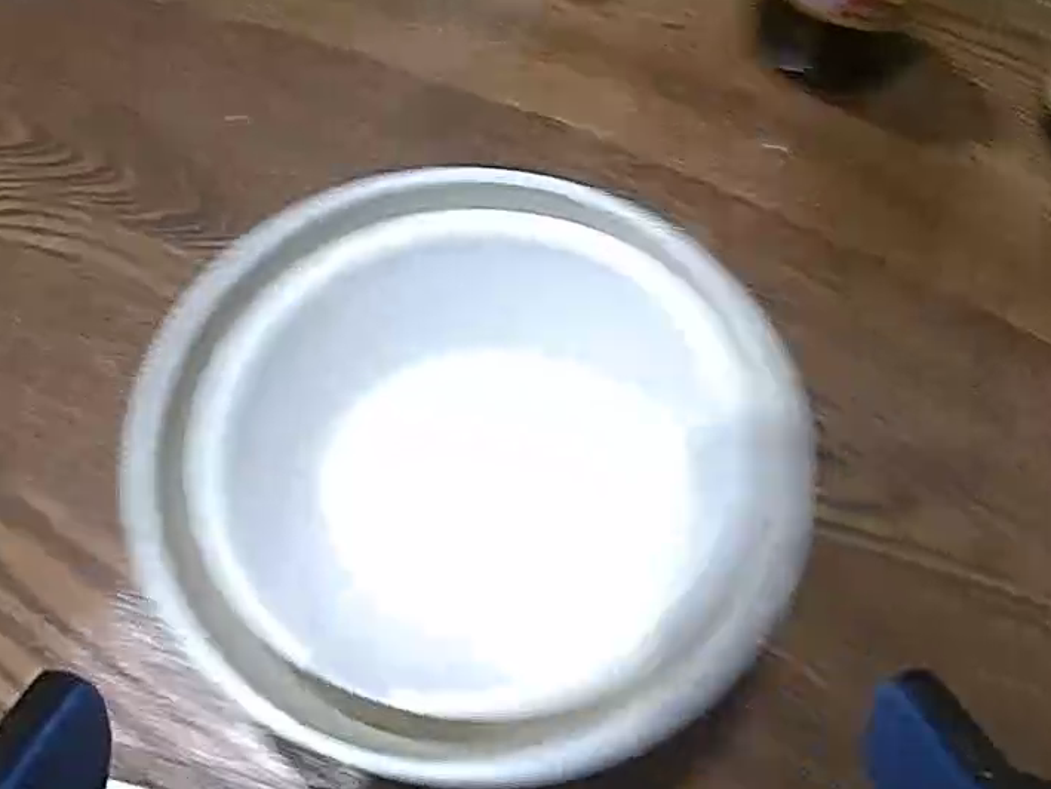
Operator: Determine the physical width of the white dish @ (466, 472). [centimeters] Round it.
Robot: Around 15 cm
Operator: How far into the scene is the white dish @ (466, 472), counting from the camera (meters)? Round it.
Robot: Around 0.21 m
